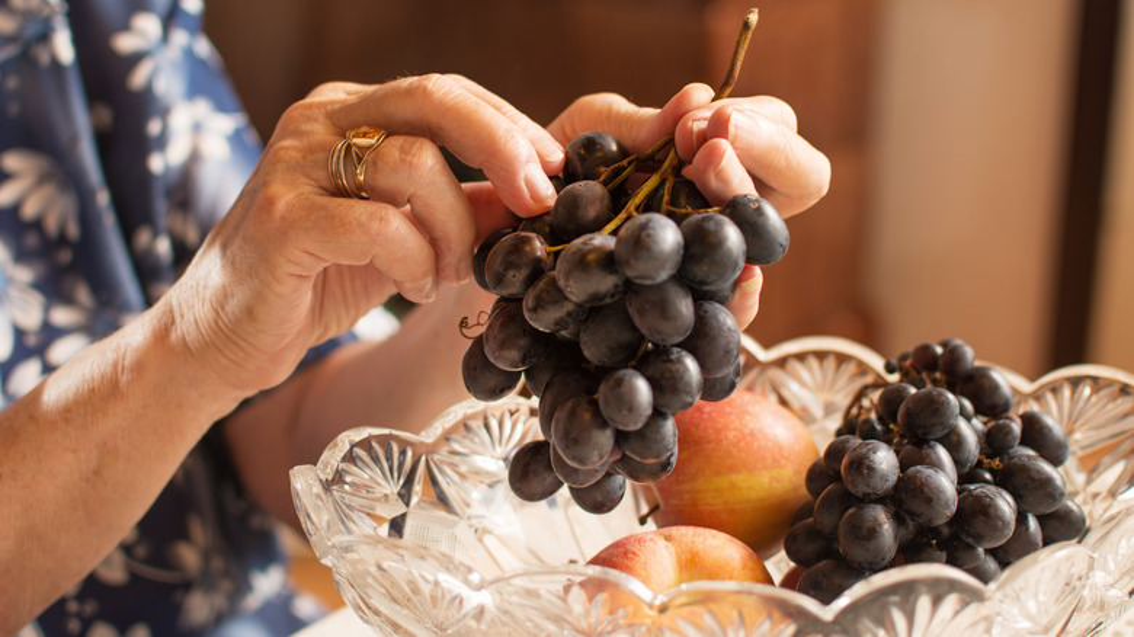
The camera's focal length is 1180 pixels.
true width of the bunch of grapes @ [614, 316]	11cm.
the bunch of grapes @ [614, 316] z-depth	35cm.
